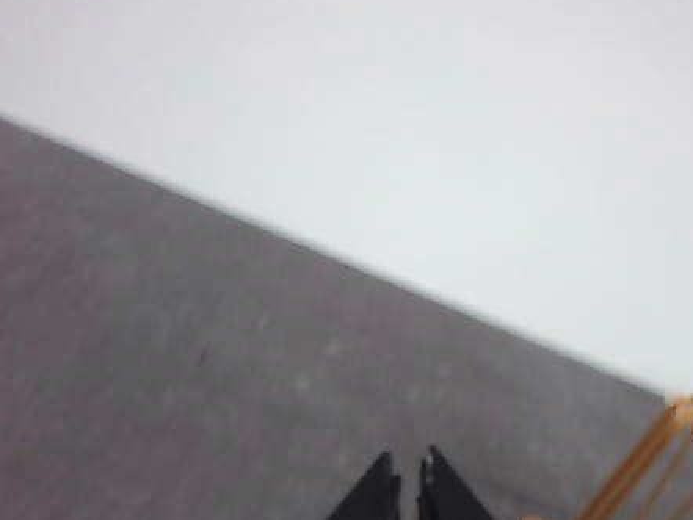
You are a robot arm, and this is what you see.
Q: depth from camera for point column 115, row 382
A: approximately 47.7 cm
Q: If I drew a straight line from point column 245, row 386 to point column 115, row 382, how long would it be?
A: approximately 9.2 cm
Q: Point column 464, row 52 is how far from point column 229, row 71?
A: approximately 23.1 cm
